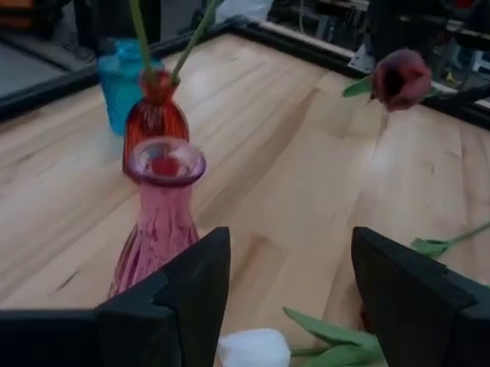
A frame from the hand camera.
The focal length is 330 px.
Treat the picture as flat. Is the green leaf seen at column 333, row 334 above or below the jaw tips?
below

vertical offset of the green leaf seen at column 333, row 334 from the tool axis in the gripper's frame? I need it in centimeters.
down by 13.1 centimeters

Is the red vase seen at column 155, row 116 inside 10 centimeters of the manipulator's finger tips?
no

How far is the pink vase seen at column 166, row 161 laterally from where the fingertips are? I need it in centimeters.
left by 5.5 centimeters

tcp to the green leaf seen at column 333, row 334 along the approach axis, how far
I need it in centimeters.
around 9.5 centimeters

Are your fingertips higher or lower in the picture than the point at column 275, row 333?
higher

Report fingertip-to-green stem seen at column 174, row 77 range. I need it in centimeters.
around 23.1 centimeters

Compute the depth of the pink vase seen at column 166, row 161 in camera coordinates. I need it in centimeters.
around 15.3 centimeters

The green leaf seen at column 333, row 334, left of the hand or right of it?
right

